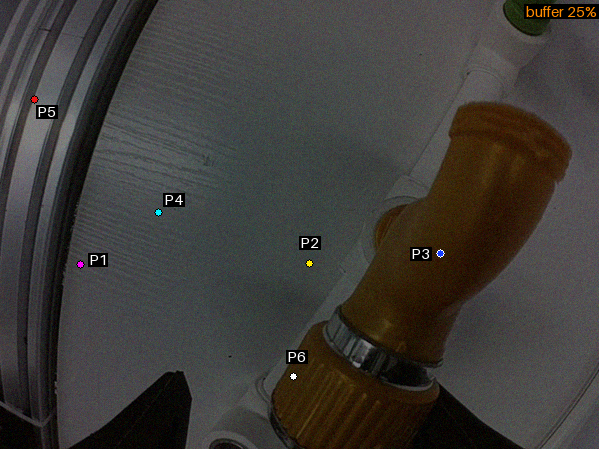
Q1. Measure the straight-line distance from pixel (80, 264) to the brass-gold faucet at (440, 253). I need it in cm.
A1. 19.8 cm

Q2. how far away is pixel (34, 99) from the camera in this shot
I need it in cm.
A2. 14.1 cm

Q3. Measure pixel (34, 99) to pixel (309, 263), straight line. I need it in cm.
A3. 19.9 cm

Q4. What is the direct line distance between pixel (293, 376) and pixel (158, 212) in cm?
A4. 13.4 cm

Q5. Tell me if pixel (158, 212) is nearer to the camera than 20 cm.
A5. yes

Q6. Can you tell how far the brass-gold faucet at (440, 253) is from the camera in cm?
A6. 5.8 cm

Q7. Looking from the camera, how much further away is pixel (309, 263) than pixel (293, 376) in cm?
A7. 11.8 cm

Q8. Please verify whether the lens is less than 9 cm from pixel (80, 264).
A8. no

